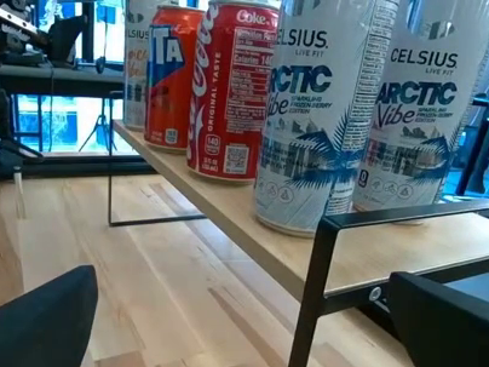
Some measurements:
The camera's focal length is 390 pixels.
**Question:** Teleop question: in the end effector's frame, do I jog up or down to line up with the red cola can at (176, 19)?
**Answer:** up

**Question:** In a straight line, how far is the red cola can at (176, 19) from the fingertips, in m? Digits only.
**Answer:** 0.283

